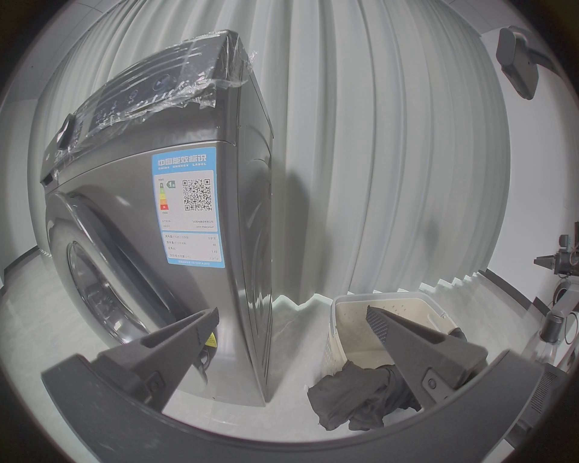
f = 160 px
Of the basket @ (391, 304) and point (325, 151), the camera is farther from point (325, 151).
In camera coordinates, point (181, 118) has a depth of 9.6 cm.
Point (385, 357) has a depth from the camera of 50.1 cm.
A string stretched from the basket @ (391, 304) to point (325, 151) would measure 65.2 cm.
In this photo, of point (187, 239) and point (341, 199), the more distant one is point (341, 199).
The estimated depth of point (386, 244) from the camera is 72.9 cm.
